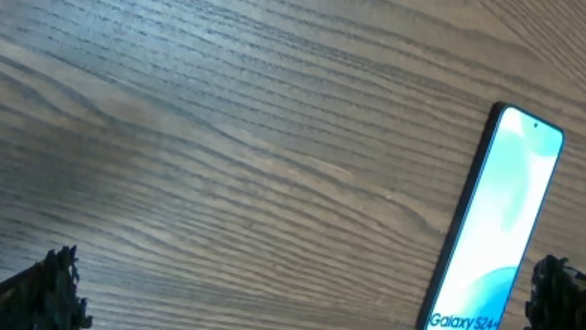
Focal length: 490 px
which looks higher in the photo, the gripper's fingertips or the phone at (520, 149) the phone at (520, 149)
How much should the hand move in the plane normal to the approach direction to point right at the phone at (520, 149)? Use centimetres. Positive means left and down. (-13.7, 8.6)
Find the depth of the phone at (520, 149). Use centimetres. 31.5
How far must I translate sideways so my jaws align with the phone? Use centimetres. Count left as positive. -13.7
